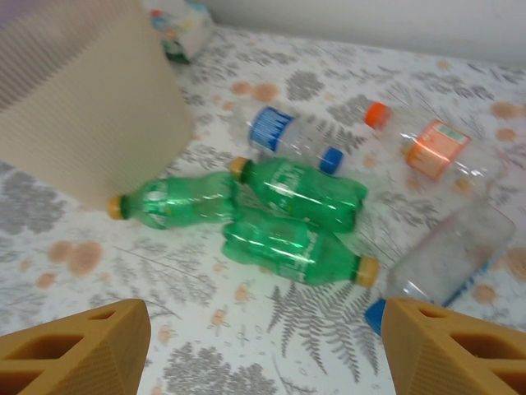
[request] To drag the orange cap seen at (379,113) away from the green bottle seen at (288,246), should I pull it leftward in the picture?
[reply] No.
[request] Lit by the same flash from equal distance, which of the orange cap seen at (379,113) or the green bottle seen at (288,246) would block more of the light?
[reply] The green bottle.
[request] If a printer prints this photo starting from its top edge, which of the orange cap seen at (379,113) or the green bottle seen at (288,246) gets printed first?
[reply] The orange cap.
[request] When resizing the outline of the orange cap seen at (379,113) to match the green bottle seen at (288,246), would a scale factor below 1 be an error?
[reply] Yes.
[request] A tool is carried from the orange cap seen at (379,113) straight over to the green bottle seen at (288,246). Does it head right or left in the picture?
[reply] Left.
